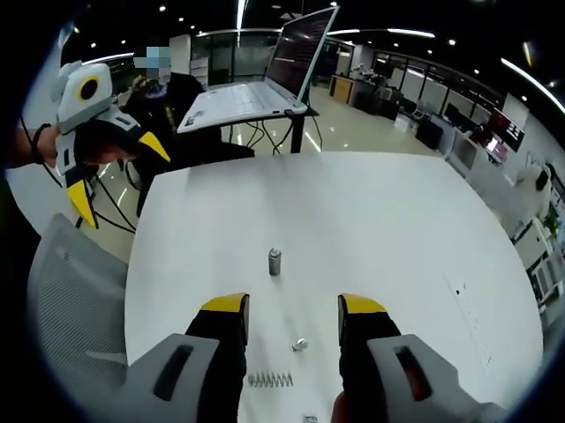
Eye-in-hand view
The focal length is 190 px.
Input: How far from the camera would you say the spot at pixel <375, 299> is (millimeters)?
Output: 240
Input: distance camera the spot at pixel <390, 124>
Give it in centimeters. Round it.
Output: 369
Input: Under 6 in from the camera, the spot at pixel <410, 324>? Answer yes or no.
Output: no
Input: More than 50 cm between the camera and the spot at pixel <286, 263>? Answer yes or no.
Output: no
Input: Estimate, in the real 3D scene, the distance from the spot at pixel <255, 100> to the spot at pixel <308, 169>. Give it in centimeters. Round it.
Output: 22
